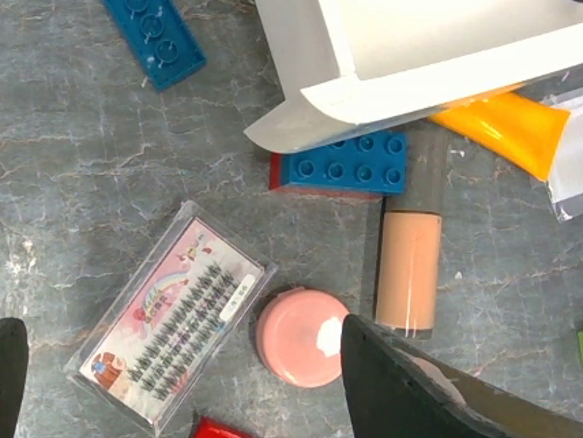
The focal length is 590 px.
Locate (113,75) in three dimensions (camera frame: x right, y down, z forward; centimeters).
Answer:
(-10.0, -8.0, 32.3)

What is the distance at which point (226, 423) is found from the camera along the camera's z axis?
330 mm

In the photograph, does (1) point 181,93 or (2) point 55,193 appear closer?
(2) point 55,193

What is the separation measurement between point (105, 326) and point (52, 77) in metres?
0.141

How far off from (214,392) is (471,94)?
0.683ft

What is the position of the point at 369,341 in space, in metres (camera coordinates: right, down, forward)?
(0.016, 0.026, 0.129)

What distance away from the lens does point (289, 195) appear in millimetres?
350

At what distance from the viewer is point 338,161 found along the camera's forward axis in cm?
31.9

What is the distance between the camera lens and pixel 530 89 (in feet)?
1.323

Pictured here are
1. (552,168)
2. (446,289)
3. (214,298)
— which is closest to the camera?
(214,298)

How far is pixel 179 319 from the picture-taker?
1.062 ft

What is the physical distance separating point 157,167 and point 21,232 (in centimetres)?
8.4

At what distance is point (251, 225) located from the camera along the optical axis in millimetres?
342

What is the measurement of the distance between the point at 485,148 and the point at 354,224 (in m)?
0.098

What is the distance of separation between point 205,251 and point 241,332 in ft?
0.168

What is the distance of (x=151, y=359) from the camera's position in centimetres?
31.7

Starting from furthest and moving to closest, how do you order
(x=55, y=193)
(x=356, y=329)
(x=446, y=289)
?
1. (x=446, y=289)
2. (x=55, y=193)
3. (x=356, y=329)

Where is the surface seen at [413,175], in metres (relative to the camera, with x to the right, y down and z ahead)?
(0.065, -0.023, 0.344)

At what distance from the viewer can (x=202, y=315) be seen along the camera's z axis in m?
0.328

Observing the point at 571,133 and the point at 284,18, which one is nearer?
the point at 284,18

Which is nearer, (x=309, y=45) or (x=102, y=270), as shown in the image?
(x=309, y=45)

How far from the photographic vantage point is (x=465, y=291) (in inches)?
15.01

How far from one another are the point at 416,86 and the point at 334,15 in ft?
0.119
